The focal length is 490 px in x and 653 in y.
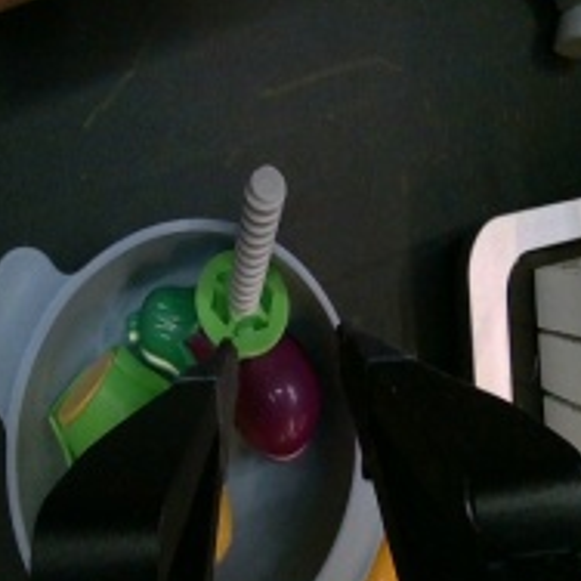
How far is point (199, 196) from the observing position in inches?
8.42

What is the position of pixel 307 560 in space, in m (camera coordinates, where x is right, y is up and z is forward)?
(0.006, -0.078, 0.187)

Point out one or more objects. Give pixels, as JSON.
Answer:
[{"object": "pale grey bowl", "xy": [29, 338]}, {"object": "green screw", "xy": [245, 288]}]

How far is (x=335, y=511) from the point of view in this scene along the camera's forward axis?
189mm

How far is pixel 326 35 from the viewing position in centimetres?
22.6

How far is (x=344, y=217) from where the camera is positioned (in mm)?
235

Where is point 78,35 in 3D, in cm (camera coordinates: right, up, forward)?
(-8.8, 8.0, 19.7)

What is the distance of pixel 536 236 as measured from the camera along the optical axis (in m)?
0.239

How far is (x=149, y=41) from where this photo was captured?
204 mm

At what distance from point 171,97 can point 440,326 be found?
0.157 m

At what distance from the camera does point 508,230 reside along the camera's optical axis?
0.769ft

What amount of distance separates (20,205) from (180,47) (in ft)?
0.274

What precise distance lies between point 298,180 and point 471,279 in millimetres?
89

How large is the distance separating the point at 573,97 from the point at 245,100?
0.598 ft

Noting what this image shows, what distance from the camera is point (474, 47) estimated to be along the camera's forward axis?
0.248 m
